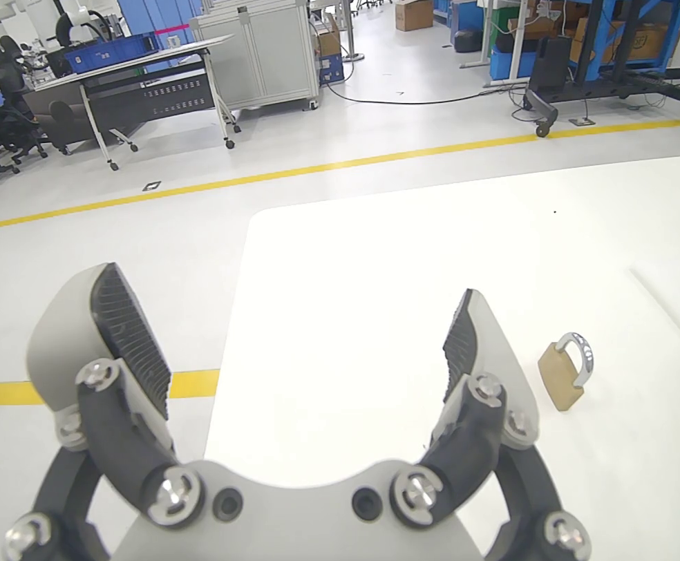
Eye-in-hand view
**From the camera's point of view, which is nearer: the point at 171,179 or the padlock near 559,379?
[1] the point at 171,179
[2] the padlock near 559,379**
2

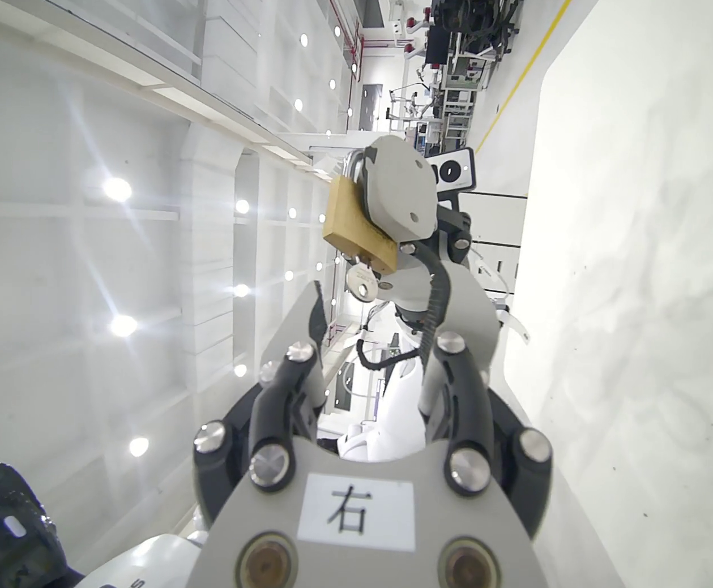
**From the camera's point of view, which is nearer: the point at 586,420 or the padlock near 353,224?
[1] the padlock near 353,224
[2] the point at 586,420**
1

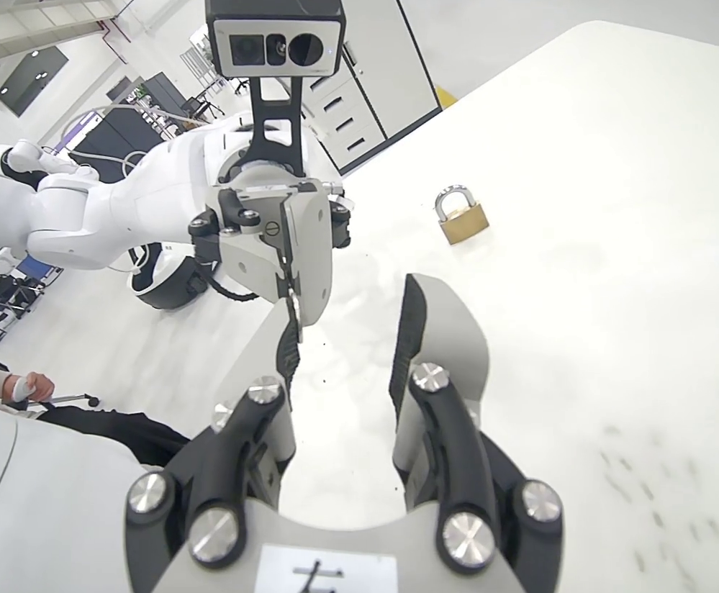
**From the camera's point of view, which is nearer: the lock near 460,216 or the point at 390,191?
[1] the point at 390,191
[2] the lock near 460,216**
2

